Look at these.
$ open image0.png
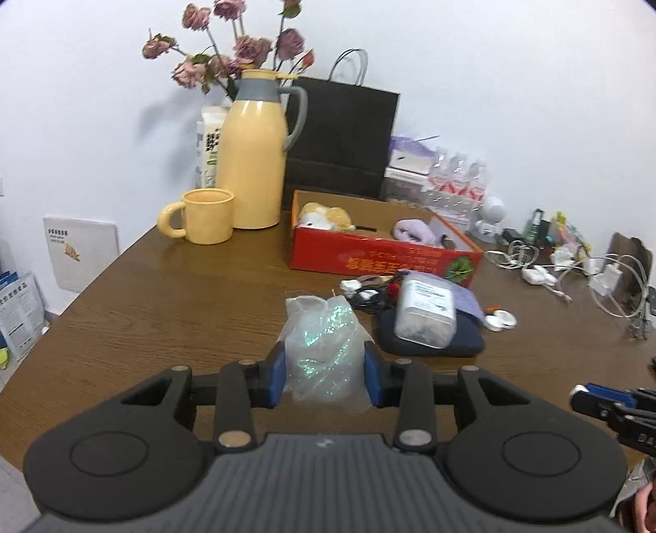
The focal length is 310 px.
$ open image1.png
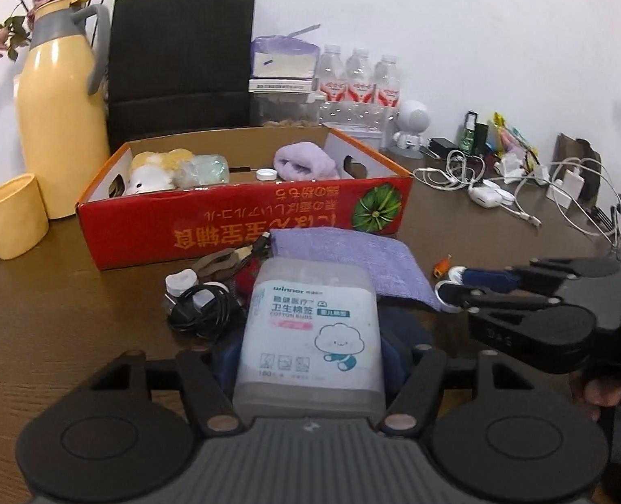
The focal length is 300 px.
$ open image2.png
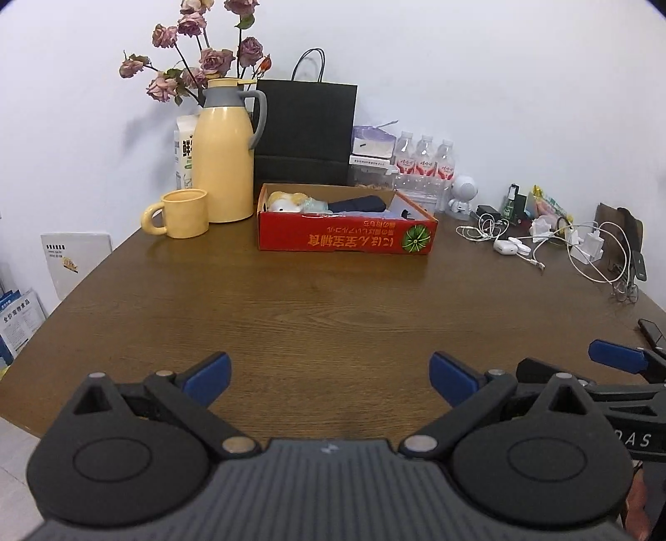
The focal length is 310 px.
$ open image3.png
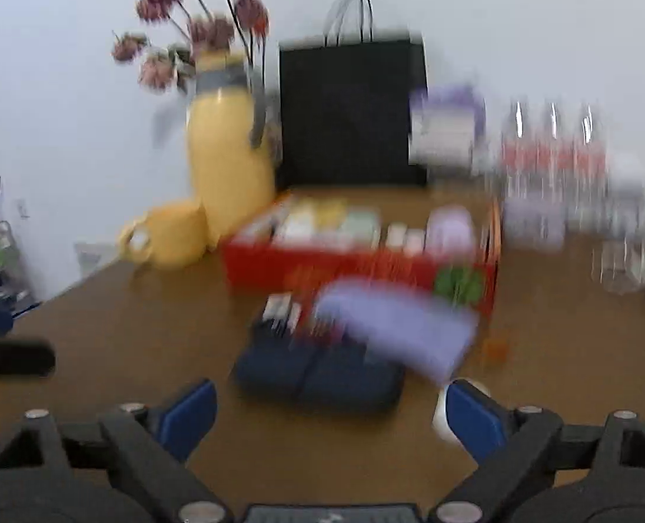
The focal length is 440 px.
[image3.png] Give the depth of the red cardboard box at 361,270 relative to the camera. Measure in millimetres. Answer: Approx. 475 millimeters.
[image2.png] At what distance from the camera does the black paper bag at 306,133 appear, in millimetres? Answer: Approx. 696 millimeters.
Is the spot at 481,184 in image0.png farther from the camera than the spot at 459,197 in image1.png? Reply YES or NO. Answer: YES.
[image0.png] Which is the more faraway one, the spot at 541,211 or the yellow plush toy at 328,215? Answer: The spot at 541,211.
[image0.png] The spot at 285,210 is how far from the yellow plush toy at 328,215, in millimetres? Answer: Approx. 158 millimeters.
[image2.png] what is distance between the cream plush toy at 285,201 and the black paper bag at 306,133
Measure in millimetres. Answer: Approx. 206 millimeters.
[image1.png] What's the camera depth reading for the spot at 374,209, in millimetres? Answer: Approx. 304 millimeters.
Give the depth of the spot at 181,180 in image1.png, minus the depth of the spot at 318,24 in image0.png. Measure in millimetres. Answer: -295 millimeters.
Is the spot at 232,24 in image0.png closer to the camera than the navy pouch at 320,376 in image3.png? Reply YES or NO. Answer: NO.
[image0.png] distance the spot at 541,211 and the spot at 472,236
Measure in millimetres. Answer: Approx. 286 millimeters.
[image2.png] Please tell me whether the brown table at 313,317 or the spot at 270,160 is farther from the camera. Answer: The spot at 270,160.
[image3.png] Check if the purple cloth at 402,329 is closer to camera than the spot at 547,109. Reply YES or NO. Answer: YES.
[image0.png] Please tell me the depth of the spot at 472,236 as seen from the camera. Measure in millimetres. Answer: Approx. 827 millimeters.
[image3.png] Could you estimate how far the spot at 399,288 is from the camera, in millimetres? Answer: Approx. 468 millimeters.
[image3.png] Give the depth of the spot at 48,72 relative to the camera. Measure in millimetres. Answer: Approx. 1131 millimeters.
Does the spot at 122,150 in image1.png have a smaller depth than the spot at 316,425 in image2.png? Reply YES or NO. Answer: NO.
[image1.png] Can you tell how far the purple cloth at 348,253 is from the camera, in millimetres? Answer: Approx. 237 millimeters.
